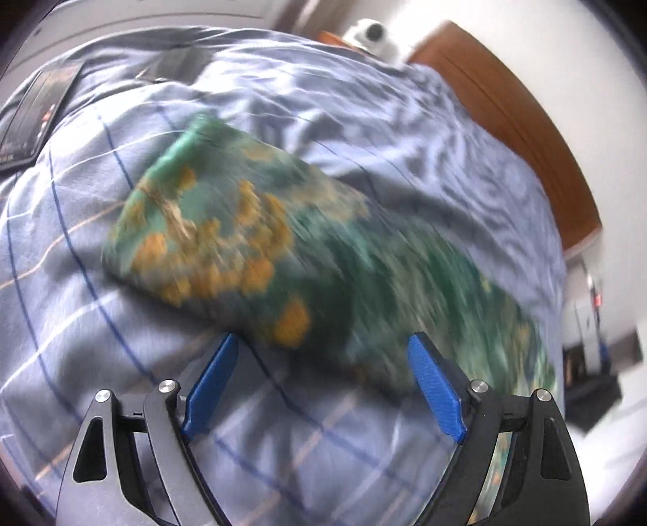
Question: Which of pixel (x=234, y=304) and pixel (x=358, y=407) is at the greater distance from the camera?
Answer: pixel (x=358, y=407)

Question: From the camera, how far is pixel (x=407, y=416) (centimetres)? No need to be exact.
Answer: approx. 18 centimetres

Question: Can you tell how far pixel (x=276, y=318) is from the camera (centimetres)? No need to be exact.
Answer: approx. 14 centimetres

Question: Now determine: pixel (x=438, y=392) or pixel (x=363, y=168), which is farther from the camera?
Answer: pixel (x=363, y=168)

